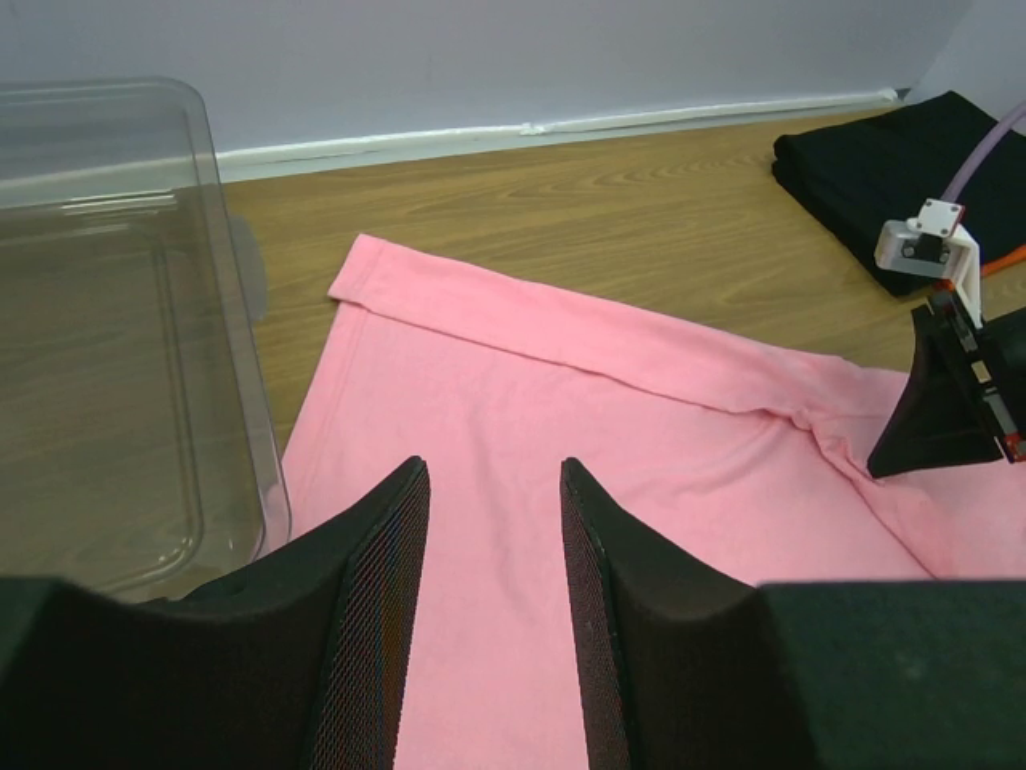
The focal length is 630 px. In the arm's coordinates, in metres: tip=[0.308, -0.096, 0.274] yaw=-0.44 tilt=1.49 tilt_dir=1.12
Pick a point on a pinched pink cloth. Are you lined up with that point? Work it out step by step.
Pinched pink cloth: pixel (731, 441)
Where the gripper would land if it went straight down: (446, 676)
Gap right in the picture ~ 0.208 m
Gap up in the picture ~ 0.171 m
Picture right, in the arm's axes = (cos(yaw), sin(yaw)) = (cos(-0.44), sin(-0.44)) = (0.905, -0.426)
Picture up, in the arm's axes = (-sin(yaw), cos(yaw)) = (0.426, 0.905)
Move = gap right * picture right + gap up * picture up = 0.208 * (0.905, -0.426) + 0.171 * (0.426, 0.905) = (0.261, 0.066) m
Goal = tip + move = (0.308, -0.096) + (0.261, 0.066) = (0.569, -0.030) m
Distance to move = sqrt(0.261**2 + 0.066**2) = 0.269 m
Lined up (within 0.02 m)? 0.269 >= 0.02, so no
